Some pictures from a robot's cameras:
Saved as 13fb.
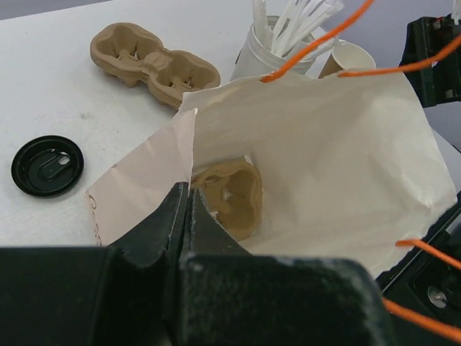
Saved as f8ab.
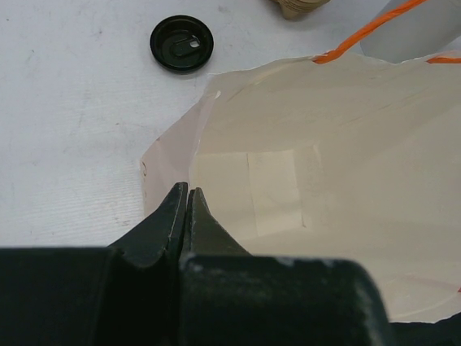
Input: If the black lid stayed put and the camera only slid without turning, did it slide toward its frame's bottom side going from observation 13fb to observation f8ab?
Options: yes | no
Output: yes
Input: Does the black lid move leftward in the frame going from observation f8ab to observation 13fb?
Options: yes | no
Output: yes
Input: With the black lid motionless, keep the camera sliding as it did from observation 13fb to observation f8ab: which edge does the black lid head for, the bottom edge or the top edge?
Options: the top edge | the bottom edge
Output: the top edge
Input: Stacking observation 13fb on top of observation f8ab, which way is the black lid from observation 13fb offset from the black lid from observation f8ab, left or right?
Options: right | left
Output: left
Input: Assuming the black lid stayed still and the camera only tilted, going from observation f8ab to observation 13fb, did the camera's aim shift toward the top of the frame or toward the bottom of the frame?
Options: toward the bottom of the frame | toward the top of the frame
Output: toward the top of the frame
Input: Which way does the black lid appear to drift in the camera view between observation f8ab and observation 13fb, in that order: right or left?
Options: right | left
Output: left
